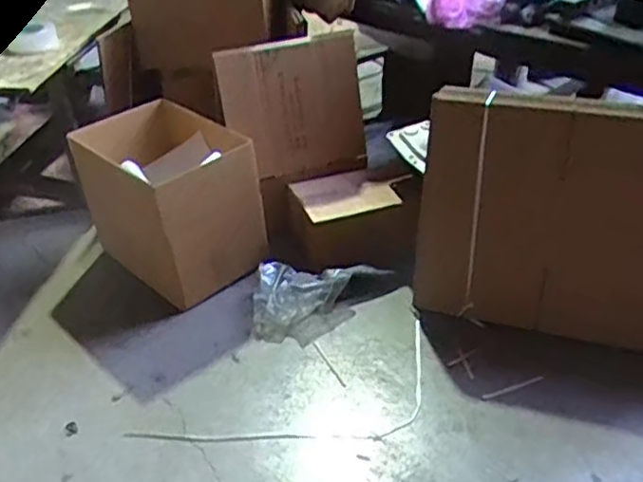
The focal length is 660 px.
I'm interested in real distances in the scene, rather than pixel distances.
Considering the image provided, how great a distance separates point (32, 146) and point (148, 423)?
124.7cm

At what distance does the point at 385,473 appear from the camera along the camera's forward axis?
107.3cm

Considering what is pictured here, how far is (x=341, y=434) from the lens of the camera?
1157 millimetres

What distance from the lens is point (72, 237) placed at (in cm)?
170.4

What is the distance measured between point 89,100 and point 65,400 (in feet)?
5.108

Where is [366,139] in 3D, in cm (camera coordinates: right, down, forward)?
(11.2, -25.7, 166.9)

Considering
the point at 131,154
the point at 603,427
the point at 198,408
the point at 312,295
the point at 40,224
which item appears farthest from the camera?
the point at 40,224

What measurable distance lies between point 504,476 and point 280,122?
3.244ft

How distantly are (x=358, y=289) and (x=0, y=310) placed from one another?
823mm

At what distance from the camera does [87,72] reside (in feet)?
8.220

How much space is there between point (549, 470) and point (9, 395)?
0.985 m

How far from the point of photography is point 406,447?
112.0 cm

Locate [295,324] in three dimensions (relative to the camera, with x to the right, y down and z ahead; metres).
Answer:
(-0.053, 0.175, 1.380)

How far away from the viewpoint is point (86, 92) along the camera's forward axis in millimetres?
2536

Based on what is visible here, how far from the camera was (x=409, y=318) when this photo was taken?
1335mm

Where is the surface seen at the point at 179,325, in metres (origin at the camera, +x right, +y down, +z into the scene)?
(-0.304, 0.181, 1.413)

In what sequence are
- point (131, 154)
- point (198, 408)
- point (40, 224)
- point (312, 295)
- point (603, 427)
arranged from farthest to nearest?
1. point (40, 224)
2. point (131, 154)
3. point (312, 295)
4. point (198, 408)
5. point (603, 427)

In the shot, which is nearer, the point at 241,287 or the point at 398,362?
the point at 398,362

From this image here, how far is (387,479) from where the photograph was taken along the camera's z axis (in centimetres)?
106.7

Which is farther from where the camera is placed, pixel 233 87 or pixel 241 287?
pixel 233 87

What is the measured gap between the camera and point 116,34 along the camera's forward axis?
1824 mm

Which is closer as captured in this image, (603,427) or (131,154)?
(603,427)

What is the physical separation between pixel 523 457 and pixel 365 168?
797mm
